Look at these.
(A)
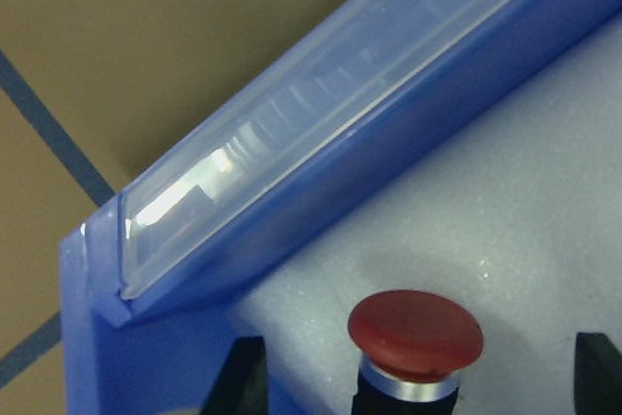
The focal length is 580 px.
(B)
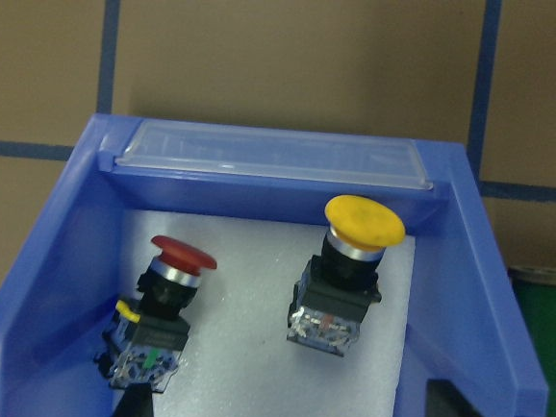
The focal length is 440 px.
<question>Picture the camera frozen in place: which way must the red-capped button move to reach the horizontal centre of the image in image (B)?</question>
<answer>right</answer>
